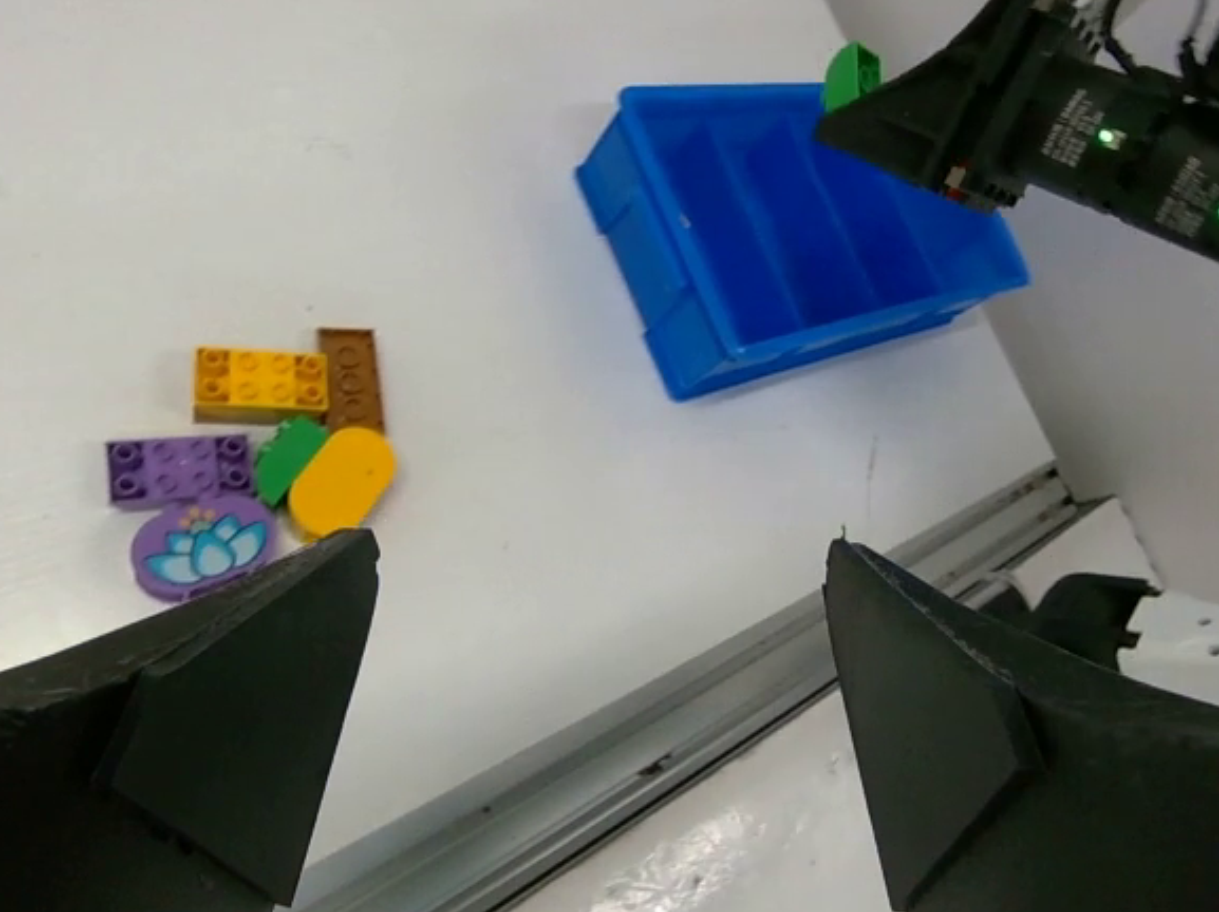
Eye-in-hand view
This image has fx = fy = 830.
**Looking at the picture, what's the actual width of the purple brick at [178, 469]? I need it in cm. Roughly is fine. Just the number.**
3

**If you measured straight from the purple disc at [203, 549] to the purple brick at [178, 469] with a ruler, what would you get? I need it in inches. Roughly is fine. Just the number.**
2

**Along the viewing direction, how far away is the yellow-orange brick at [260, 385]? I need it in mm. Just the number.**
422

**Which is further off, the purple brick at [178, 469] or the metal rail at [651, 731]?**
metal rail

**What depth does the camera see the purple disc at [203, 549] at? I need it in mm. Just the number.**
384

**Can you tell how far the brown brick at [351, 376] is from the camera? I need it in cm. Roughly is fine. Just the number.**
47

